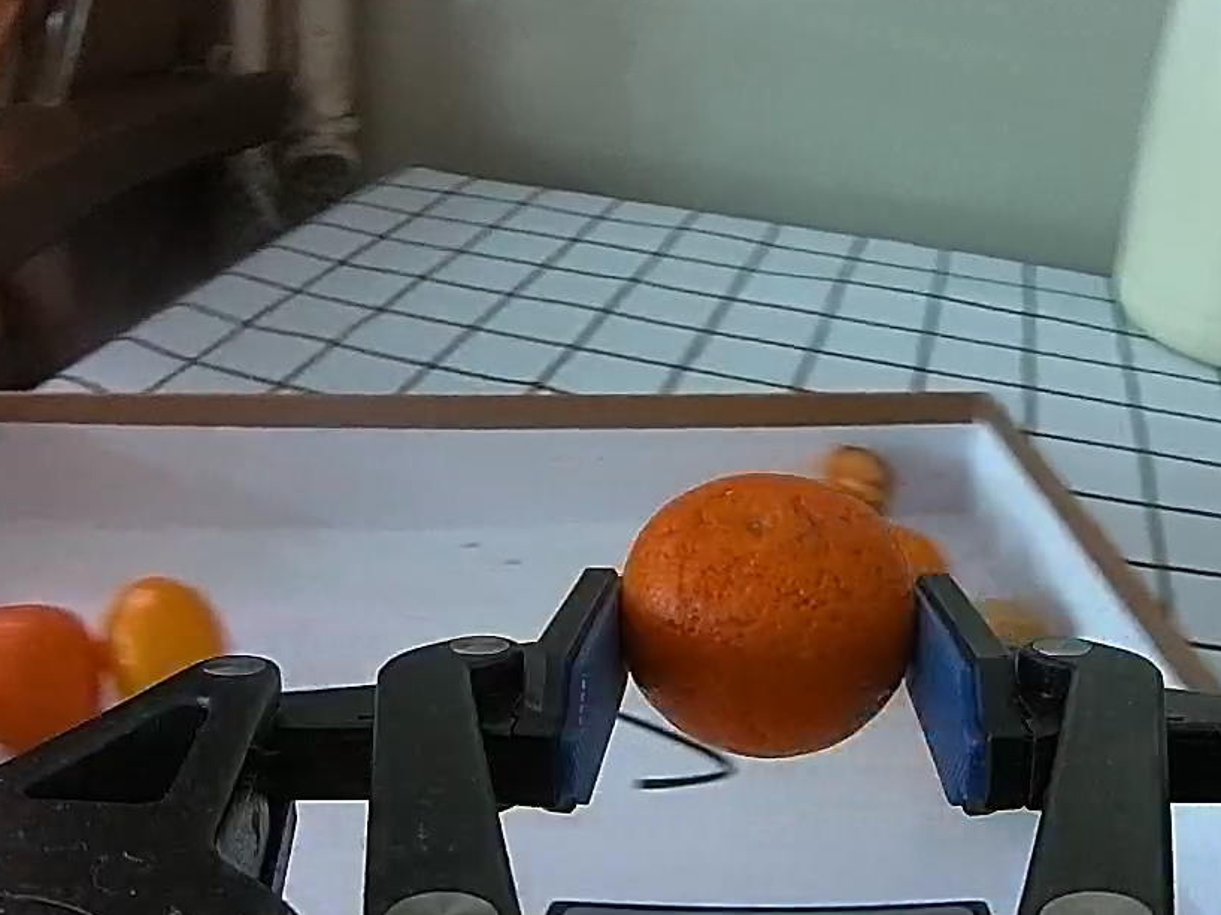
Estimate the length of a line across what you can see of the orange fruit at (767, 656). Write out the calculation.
Physical size: about 3.5 cm
Edge pixels: (767, 475), (767, 756)
Size in pixels = 756 - 475 = 281 px
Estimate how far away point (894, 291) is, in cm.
54.8
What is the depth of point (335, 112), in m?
0.669
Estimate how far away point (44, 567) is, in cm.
27.5
